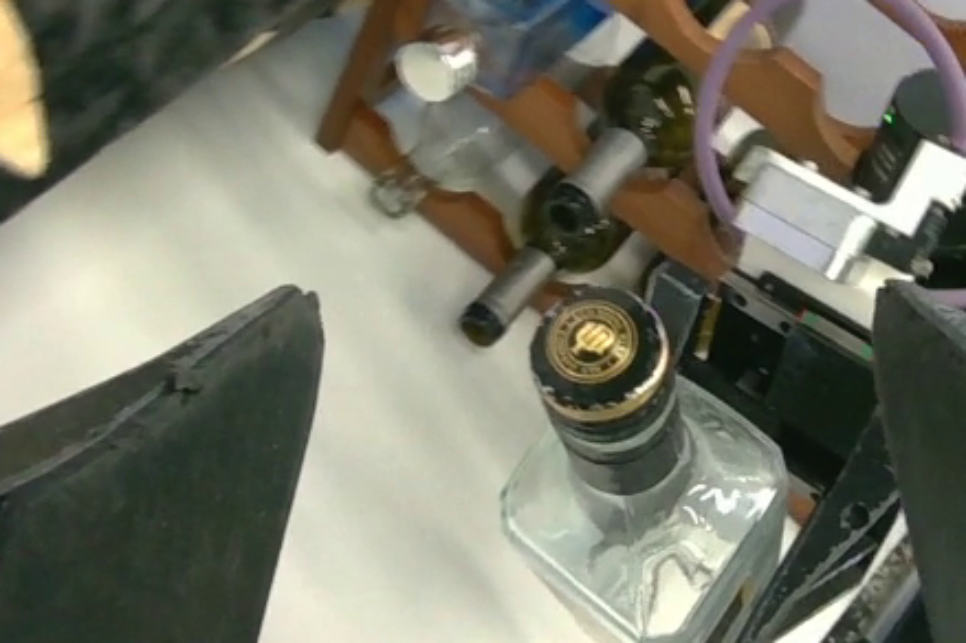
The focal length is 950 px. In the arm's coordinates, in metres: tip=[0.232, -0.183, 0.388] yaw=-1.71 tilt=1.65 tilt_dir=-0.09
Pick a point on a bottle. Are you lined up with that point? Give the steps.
Bottle: pixel (648, 489)
Where the gripper would land if lowered vertically: below the image
Offset right in the image: about 0.053 m
Offset up in the image: about 0.018 m
Image right, in the arm's axes = (cos(yaw), sin(yaw)) = (cos(-1.71), sin(-1.71)) = (-0.139, -0.990)
Image up, in the arm's axes = (-sin(yaw), cos(yaw)) = (0.990, -0.139)
Move = offset right * image right + offset up * image up = 0.053 * (-0.139, -0.990) + 0.018 * (0.990, -0.139) = (0.010, -0.055) m
Goal = tip + move = (0.232, -0.183) + (0.010, -0.055) = (0.242, -0.238) m
Length of the move = sqrt(0.010^2 + (-0.055)^2) = 0.056 m
Lined up (within 0.02 m)? 0.056 >= 0.02, so no
